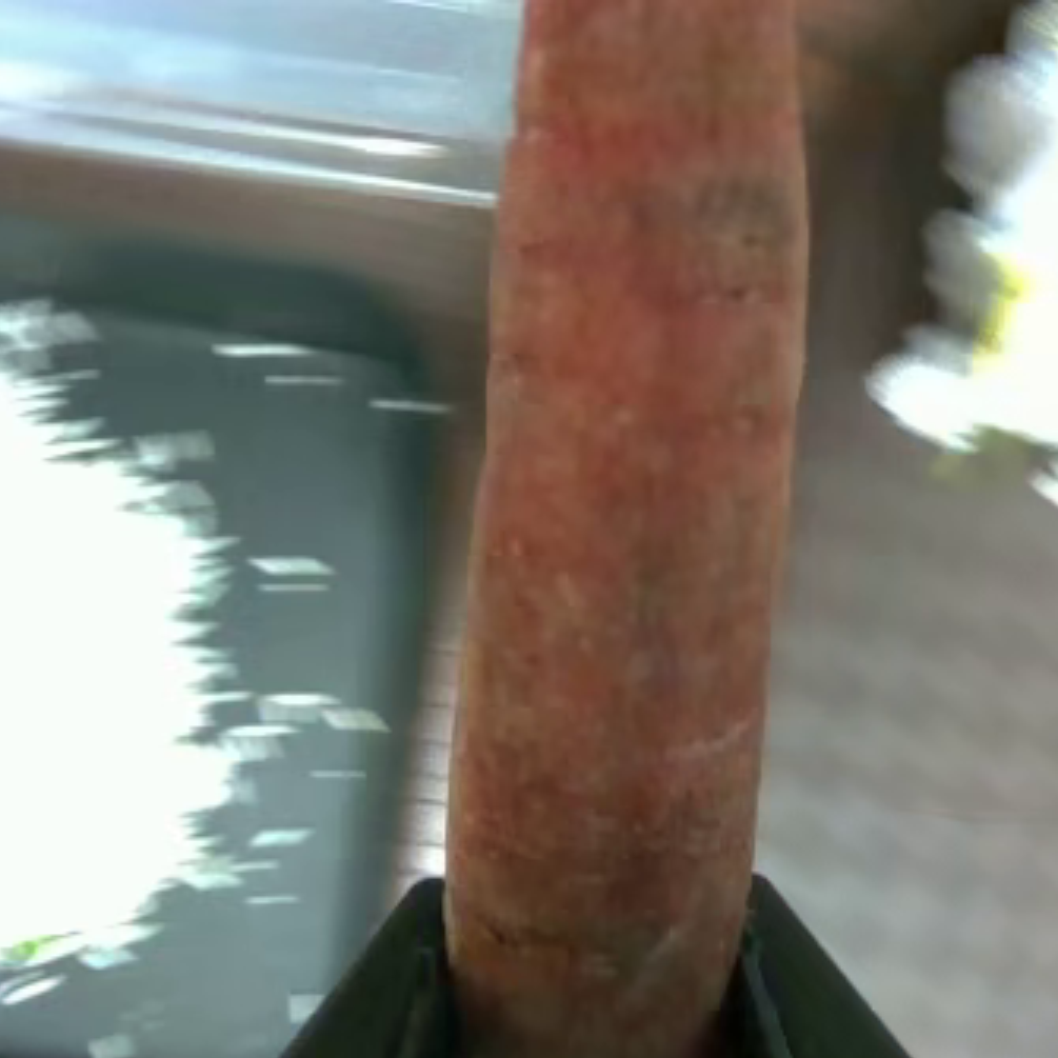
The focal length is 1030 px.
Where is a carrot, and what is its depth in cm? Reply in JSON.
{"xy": [649, 273], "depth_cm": 6.6}
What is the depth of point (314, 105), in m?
0.207
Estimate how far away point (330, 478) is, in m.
0.212
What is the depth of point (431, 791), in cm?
21.8
